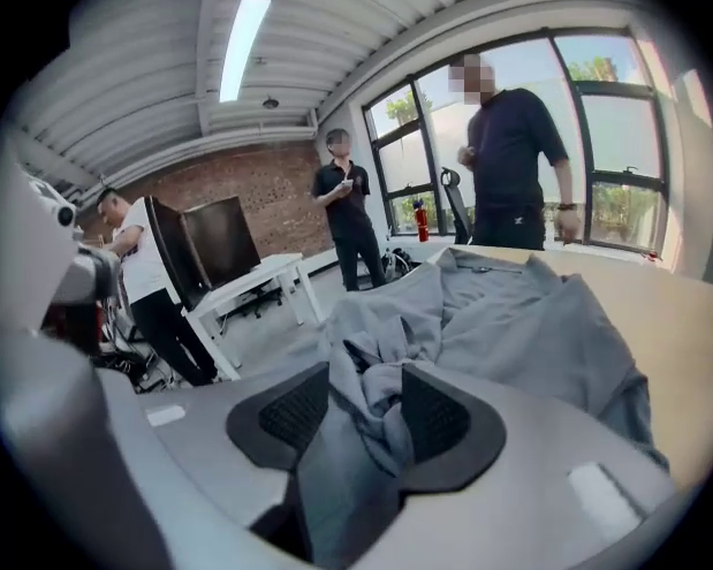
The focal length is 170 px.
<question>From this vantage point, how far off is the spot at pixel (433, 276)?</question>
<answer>31.5 cm</answer>
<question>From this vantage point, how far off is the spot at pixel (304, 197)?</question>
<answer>285.9 cm</answer>
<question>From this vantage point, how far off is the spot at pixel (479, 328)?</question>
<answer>18.1 cm</answer>
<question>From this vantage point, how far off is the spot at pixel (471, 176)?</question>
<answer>153.3 cm</answer>
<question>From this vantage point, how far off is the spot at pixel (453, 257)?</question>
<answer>35.3 cm</answer>
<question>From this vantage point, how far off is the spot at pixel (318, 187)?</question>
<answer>120.8 cm</answer>
